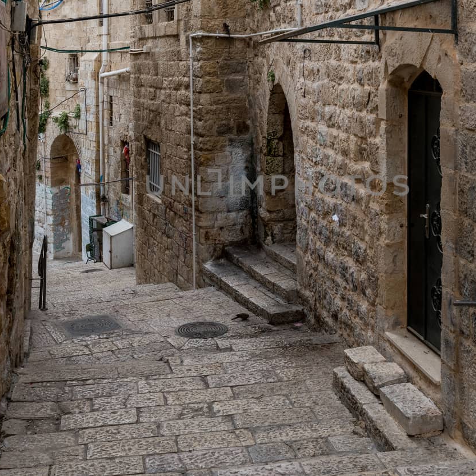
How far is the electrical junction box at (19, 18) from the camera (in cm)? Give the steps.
Edges: (19, 1), (18, 32)
Physical size ~ 23.3 cm
Size in the image = sqrt((19 - 18)**2 + (32 - 1)**2) = 31 px
Focal length ~ 830 px
Depth = focal length * physical size / size in the image = 830 * 23.3 / 31 = 623.8 cm
